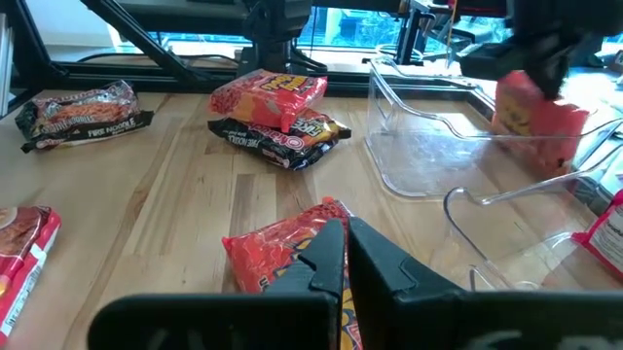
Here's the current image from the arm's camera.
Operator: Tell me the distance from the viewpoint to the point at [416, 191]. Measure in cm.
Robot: Approximately 37.0 cm.
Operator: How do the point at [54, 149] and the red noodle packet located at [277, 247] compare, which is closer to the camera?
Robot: The red noodle packet located at [277, 247].
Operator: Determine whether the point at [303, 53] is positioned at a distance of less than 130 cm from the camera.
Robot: Yep.
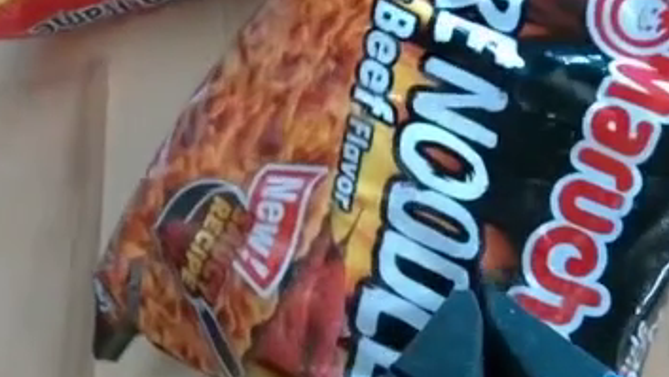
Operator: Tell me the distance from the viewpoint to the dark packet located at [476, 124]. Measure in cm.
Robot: Approximately 11.4 cm.
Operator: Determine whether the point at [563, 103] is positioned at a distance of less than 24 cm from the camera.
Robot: Yep.
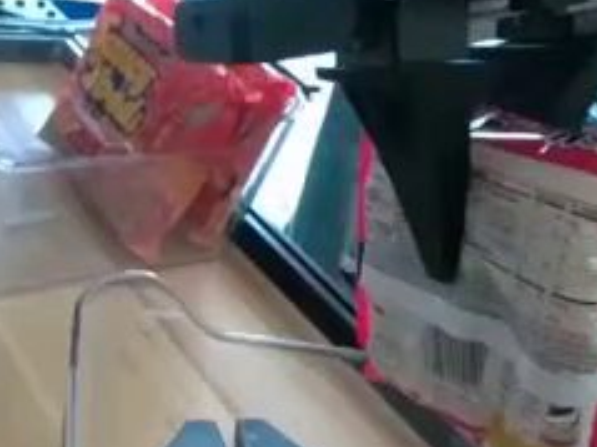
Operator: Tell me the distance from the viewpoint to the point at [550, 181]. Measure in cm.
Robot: Approximately 25.0 cm.
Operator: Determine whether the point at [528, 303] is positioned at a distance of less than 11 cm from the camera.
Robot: Nope.
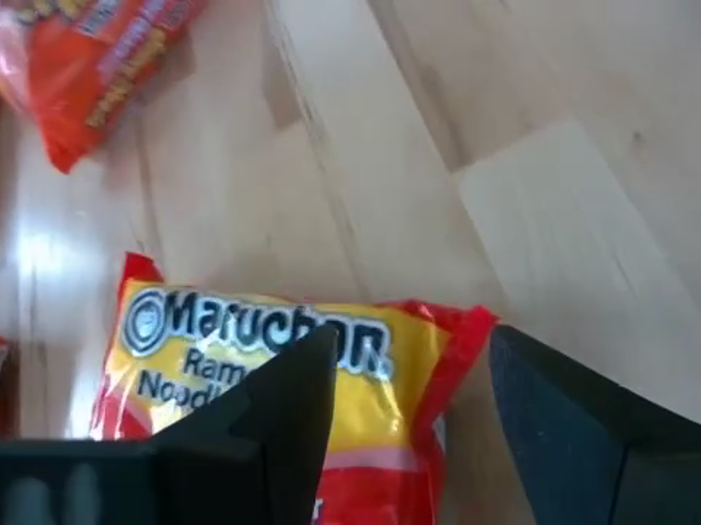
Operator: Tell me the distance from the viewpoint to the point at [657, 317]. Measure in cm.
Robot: Approximately 12.0 cm.
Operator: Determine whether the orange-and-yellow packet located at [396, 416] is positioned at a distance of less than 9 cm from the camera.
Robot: Nope.
